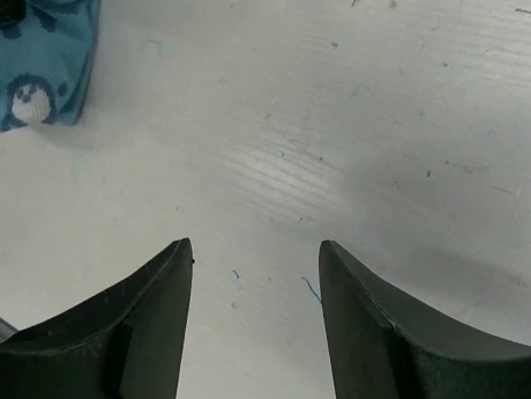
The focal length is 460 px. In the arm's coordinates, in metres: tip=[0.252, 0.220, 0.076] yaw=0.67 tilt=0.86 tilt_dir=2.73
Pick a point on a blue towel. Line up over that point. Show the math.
Blue towel: pixel (20, 74)
Where the gripper would land: (326, 217)
Offset right in the picture: about -0.142 m
Offset up in the picture: about 0.067 m
Picture right, in the arm's axes = (cos(yaw), sin(yaw)) = (cos(0.67), sin(0.67)) = (0.784, 0.621)
Picture up, in the arm's axes = (-sin(yaw), cos(yaw)) = (-0.621, 0.784)
Move = offset right * picture right + offset up * picture up = -0.142 * (0.784, 0.621) + 0.067 * (-0.621, 0.784) = (-0.153, -0.036) m
New position = tip + move = (0.252, 0.220) + (-0.153, -0.036) = (0.099, 0.184) m
Length of the move = sqrt((-0.153)^2 + (-0.036)^2) = 0.157 m
Lined up to begin with (within 0.02 m)? 0.157 >= 0.02, so no
